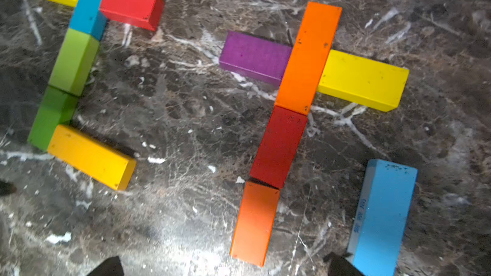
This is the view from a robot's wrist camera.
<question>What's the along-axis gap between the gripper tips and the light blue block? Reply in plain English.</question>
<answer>For the fingertips to be even with the light blue block, the arm must advance 5.6 cm.</answer>
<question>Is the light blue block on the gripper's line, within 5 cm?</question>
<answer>no</answer>
